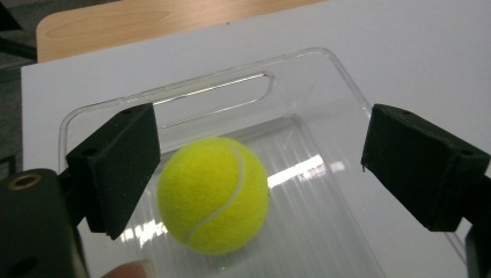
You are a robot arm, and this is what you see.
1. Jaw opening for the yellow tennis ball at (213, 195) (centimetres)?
about 5.9 centimetres
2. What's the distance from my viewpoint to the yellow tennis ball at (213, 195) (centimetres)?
about 12.2 centimetres
